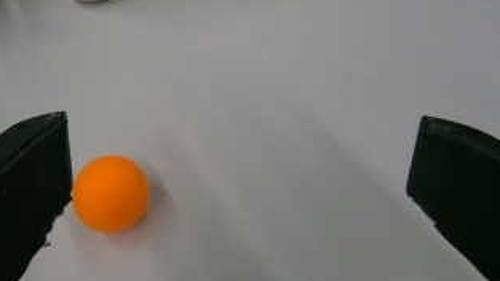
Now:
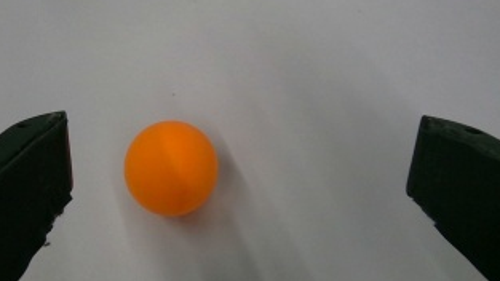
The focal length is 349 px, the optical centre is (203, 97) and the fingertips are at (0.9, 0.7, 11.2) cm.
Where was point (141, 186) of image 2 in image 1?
[84, 207]
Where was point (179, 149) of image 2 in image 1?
[116, 176]
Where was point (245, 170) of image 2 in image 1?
[174, 193]
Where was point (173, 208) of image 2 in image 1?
[111, 225]
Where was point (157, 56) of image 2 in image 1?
[100, 108]
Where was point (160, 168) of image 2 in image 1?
[100, 192]
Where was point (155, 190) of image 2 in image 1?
[96, 211]
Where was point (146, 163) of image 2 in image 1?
[88, 189]
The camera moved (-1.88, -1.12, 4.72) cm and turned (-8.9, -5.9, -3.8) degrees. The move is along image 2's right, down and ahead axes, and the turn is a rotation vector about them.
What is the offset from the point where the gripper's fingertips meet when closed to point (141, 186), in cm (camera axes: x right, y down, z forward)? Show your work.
In image 1: (84, 207)
Lens distortion: small
Without the rotation = (84, 207) rotated by (8.9, 5.9, 3.8) degrees = (121, 141)
Shift in y = 141 - 186 = -45 px
Pixels from centre = 141 - 97 = 44 px
Depth = (focal length × move down - pixels from centre × move ahead) / shift = (349 × (-1.12) - 44 × 4.72) / (-45) = (-390.88 - 207.68) / (-45) = -598.56 / (-45) = 13.3 cm
Right of the camera = (x - centre x) × depth / focal length = (141 - 203) × 13.3 / 349 = -2.4 cm
Down from the camera = (y - centre y) × depth / focal length = (186 - 97) × 13.3 / 349 = 3.4 cm
From the fingertips = (right, down, depth) - fingertips = (-2.4, 3.4, 13.3) - (0.9, 0.7, 11.2) = (-3.3, 2.7, 2.1) cm
Is that point where the fingertips would close? no
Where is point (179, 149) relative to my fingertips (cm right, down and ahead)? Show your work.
In image 1: (116, 176)
Lens distortion: small
Without the rotation = (116, 176) rotated by (8.9, 5.9, 3.8) degrees = (152, 115)
Shift in y = 115 - 149 = -34 px
Pixels from centre = 115 - 97 = 18 px
Depth = (focal length × move down - pixels from centre × move ahead) / shift = (349 × (-1.12) - 18 × 4.72) / (-34) = (-390.88 - 84.96) / (-34) = -475.84 / (-34) = 14.0 cm
Right of the camera = (x - centre x) × depth / focal length = (179 - 203) × 14.0 / 349 = -1.0 cm
Down from the camera = (y - centre y) × depth / focal length = (149 - 97) × 14.0 / 349 = 2.1 cm
From the fingertips = (right, down, depth) - fingertips = (-1.0, 2.1, 14.0) - (0.9, 0.7, 11.2) = (-1.9, 1.4, 2.8) cm
Is that point where the fingertips would close? no
